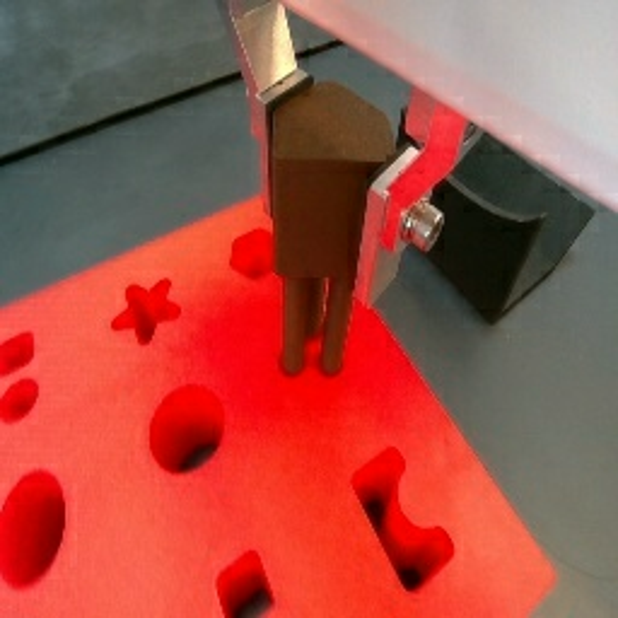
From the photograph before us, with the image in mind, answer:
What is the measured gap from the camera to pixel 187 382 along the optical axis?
0.192m

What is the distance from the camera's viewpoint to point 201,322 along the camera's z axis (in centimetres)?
21.2

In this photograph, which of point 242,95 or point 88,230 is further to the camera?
point 242,95

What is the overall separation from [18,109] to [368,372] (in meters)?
0.401

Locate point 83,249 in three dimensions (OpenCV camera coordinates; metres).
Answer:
(-0.182, -0.039, 0.313)

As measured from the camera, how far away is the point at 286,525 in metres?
0.158

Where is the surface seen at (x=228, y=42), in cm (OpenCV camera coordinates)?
(-8.9, -24.4, 45.3)

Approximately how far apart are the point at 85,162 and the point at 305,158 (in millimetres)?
348

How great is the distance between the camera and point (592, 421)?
0.237 m

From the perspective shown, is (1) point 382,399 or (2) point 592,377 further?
(2) point 592,377

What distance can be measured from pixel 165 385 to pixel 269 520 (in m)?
0.074

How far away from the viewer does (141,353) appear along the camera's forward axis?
0.201m

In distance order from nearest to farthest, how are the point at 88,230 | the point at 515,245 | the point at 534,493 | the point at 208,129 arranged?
the point at 534,493 → the point at 515,245 → the point at 88,230 → the point at 208,129

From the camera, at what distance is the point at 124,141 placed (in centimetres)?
39.5

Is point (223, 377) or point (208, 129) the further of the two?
point (208, 129)

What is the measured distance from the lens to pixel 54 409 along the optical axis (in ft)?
0.601

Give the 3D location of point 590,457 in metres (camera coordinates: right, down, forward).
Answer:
(0.174, 0.066, 0.225)

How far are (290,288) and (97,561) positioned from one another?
11.3 centimetres

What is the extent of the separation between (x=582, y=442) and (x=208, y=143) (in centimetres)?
36.9

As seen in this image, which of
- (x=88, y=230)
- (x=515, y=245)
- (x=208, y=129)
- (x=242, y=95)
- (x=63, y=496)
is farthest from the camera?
(x=242, y=95)

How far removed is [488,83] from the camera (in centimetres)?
6.6

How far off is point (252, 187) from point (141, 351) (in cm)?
19.1

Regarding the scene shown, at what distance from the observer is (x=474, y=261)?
0.271 metres
